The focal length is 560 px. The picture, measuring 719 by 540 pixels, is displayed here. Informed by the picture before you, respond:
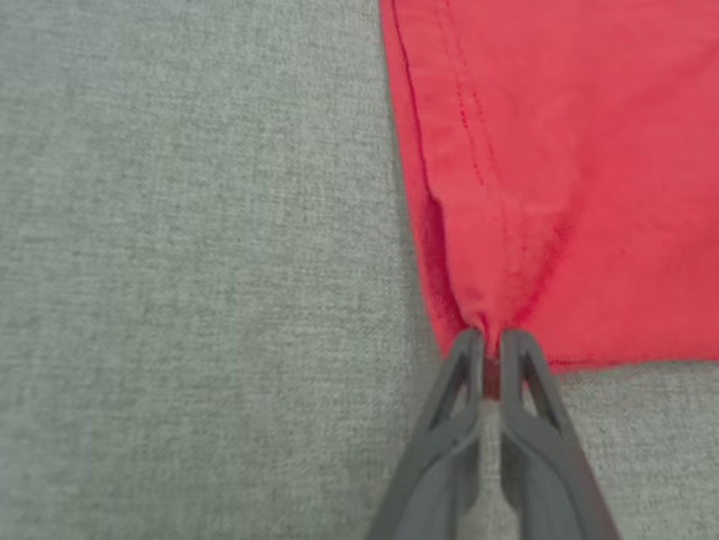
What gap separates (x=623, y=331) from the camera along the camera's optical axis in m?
0.118

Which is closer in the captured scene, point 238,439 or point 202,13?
point 238,439

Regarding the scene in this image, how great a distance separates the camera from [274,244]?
120 millimetres

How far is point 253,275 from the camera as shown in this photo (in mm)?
116

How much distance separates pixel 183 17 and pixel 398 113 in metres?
0.058

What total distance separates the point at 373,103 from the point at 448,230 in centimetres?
4.2

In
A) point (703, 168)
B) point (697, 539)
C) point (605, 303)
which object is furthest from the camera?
point (703, 168)

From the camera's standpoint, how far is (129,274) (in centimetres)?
11.5

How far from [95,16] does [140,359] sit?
90 millimetres

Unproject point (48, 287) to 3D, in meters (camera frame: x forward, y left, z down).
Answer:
(0.112, 0.054, 0.003)

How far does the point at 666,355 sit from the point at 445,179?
66 mm

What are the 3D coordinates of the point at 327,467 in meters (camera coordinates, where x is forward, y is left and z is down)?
(0.099, 0.005, 0.034)

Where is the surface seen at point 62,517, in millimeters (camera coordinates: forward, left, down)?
(94, 45, 38)

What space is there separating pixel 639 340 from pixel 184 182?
10.4 centimetres

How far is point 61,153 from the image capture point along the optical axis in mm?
127

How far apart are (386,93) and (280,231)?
0.049m

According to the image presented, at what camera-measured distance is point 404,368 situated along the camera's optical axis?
10.9 cm

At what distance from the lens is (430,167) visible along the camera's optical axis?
131 millimetres

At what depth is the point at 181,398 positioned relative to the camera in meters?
0.104

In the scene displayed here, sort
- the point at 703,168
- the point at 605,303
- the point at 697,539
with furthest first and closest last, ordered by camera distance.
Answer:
the point at 703,168 → the point at 605,303 → the point at 697,539

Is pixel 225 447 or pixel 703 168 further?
pixel 703 168

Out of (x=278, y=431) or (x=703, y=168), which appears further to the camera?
(x=703, y=168)

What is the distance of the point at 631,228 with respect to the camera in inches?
5.19
